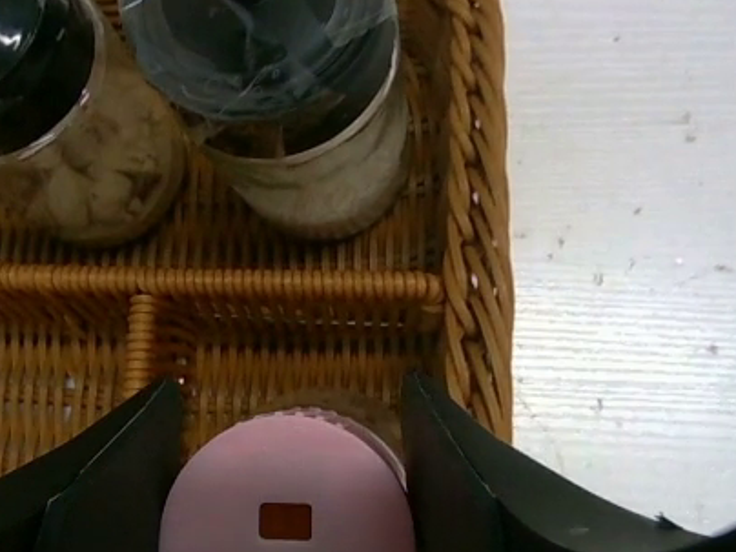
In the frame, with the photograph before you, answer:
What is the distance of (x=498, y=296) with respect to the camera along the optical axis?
0.199 meters

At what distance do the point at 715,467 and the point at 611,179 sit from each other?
10.7 centimetres

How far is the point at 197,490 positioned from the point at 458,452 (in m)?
0.053

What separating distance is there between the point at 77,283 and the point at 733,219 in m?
0.227

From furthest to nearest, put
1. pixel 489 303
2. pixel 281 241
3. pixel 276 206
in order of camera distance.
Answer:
pixel 281 241 > pixel 276 206 > pixel 489 303

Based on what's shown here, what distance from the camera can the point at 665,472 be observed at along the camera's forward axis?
246 millimetres

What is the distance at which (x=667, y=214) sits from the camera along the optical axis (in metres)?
0.269

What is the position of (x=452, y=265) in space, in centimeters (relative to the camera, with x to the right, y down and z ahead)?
(2.3, -0.3, 20.3)

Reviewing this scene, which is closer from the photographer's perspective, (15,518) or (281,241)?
(15,518)

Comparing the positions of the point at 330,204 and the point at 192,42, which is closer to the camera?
the point at 192,42

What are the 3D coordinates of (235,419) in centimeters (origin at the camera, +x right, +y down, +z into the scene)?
(-4.6, 5.0, 24.4)

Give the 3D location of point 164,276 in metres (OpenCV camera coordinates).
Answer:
(-0.059, 0.000, 0.205)

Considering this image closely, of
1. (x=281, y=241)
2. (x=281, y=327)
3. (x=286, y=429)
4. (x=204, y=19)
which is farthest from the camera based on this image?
(x=281, y=241)

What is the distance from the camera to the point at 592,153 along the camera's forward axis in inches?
10.87

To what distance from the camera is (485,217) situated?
205 mm

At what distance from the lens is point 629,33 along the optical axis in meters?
0.289

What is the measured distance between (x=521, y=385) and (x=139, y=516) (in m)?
0.173

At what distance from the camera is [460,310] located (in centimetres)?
19.9

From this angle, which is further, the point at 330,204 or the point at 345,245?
the point at 345,245

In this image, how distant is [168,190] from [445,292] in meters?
0.112

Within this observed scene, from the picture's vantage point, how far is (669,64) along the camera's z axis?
285 millimetres

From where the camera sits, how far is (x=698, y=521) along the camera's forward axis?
24.1cm

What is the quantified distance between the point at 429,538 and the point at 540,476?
1.04 inches
